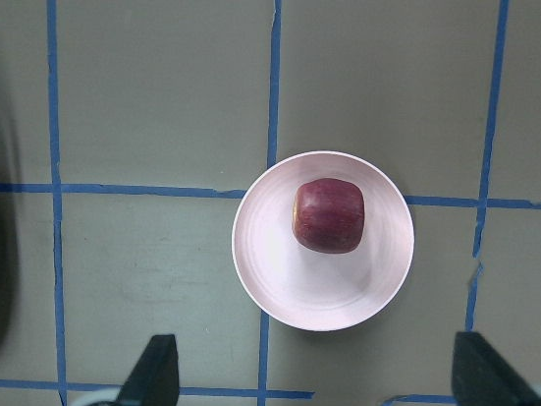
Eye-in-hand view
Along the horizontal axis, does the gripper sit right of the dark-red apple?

No.

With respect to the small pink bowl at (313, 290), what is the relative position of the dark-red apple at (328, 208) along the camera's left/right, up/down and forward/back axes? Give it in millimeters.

Right: 8 millimetres, then up: 88 millimetres, then back: 89 millimetres.

